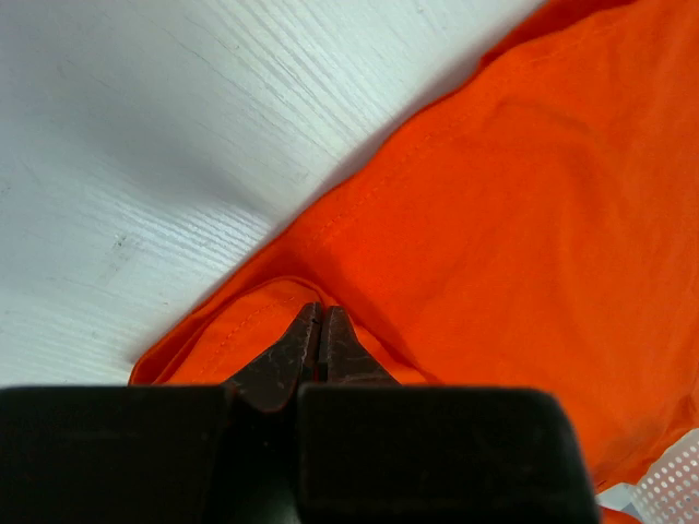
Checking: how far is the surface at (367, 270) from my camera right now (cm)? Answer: about 20.0 centimeters
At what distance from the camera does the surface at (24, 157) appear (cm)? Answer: about 12.8 centimeters
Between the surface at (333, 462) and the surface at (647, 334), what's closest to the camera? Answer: the surface at (333, 462)
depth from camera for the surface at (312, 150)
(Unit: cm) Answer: about 15.8 centimeters
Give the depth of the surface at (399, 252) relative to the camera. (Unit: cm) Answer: about 20.1 centimeters
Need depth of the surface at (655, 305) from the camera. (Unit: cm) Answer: about 31.5 centimeters
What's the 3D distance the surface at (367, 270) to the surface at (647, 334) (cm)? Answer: about 27.3 centimeters
